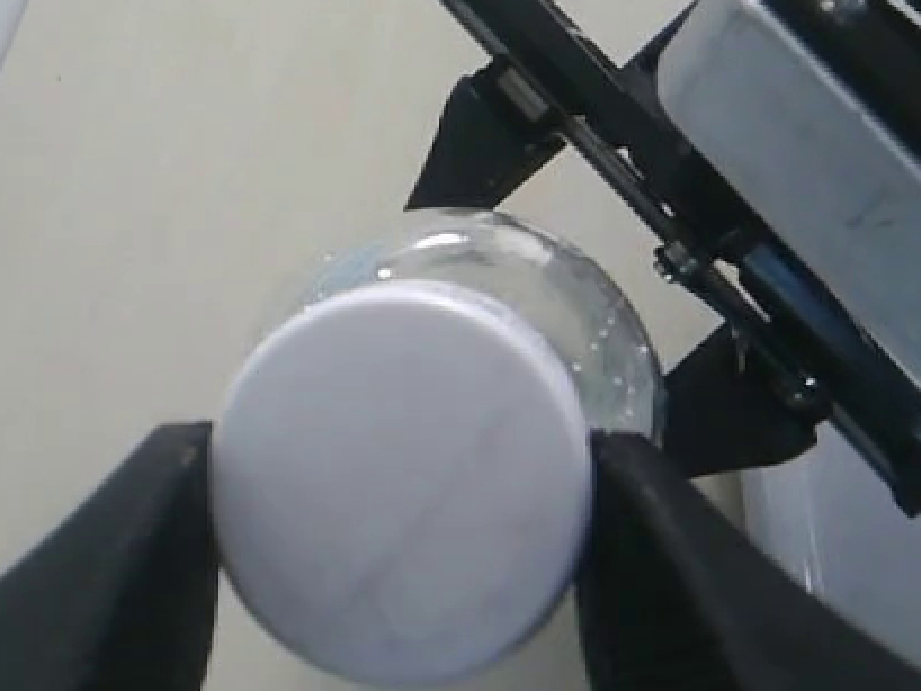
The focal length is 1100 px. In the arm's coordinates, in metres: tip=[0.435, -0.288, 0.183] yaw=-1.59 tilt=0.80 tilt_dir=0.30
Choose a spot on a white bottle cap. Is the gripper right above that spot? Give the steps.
White bottle cap: at (399, 478)
Spot straight below the gripper: (640, 610)
Gap right in the picture ≈ 0.005 m (measured in the arm's xy plane; from this camera angle, the point appears left of the landing spot)
Gap up in the picture ≈ 0.000 m
Picture right, in the arm's axes = (cos(yaw), sin(yaw)) = (cos(-1.59), sin(-1.59)) = (-0.019, -1.000)
Picture up, in the arm's axes = (-sin(yaw), cos(yaw)) = (1.000, -0.019)
Move = gap right × picture right + gap up × picture up = 0.005 × (-0.019, -1.000) + 0.000 × (1.000, -0.019) = (0.000, -0.005) m
Target = tip + move = (0.435, -0.288) + (0.000, -0.005) = (0.435, -0.293) m
Distance to move = √(0.000² + (-0.005)²) = 0.005 m
Lined up (within 0.02 m)? 0.005 < 0.02, so yes
